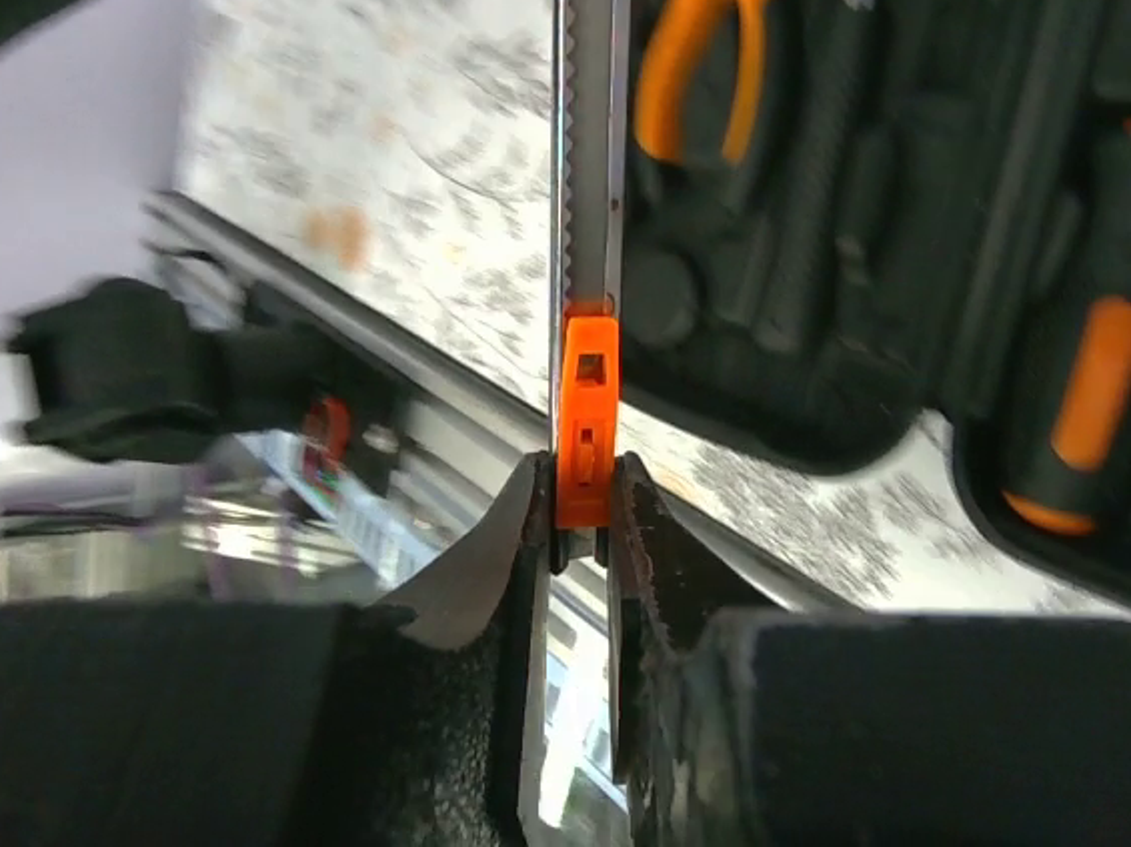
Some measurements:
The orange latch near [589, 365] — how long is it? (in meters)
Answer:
0.035m
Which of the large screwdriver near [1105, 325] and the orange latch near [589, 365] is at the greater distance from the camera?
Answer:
the large screwdriver
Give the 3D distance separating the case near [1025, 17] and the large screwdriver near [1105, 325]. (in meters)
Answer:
0.080m
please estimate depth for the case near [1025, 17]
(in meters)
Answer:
0.195m
